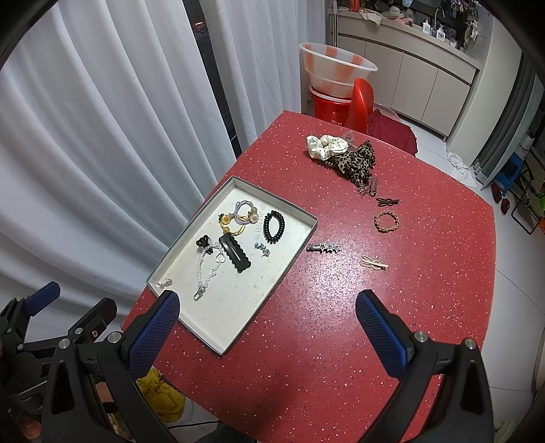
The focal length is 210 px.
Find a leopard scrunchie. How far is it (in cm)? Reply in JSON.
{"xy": [356, 162], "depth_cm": 42.4}
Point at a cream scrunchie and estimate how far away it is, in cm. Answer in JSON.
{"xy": [324, 146], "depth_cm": 47.4}
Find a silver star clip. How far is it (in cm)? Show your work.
Location: (324, 248)
Edge pixels: (306, 248), (340, 248)
Apparent span = 340 - 306 = 34 px
Physical span ≈ 6.4 cm
Depth = focal length * physical span / apparent span = 210 * 6.4 / 34 = 39.5 cm
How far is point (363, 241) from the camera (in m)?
0.376
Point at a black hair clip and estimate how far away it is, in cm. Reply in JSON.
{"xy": [235, 253], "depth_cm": 38.7}
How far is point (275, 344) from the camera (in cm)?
31.6
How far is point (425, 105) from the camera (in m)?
1.064
